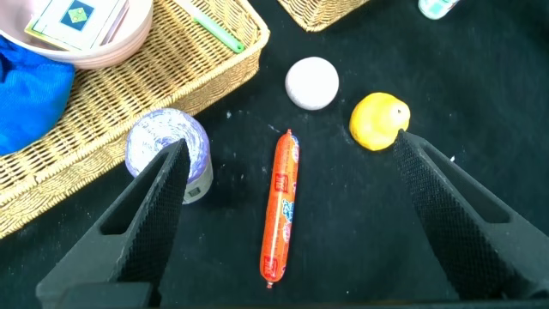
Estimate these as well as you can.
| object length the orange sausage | 175 millimetres. |
